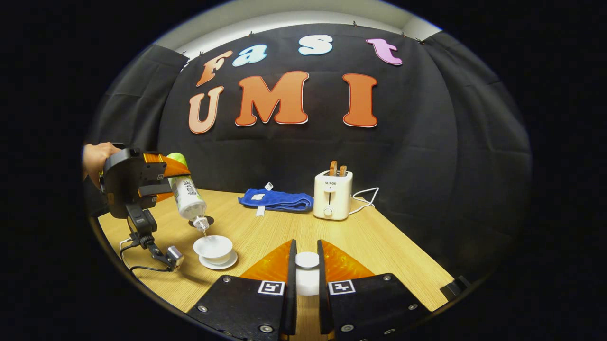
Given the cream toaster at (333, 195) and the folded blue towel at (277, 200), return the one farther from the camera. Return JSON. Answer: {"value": "folded blue towel"}
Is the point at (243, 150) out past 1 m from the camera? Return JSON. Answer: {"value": false}
